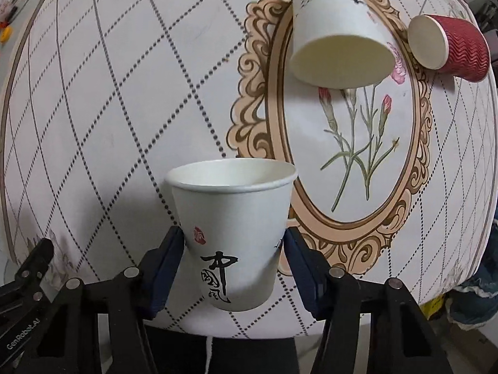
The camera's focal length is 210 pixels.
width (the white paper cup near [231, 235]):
6cm
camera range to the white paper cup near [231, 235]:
9cm
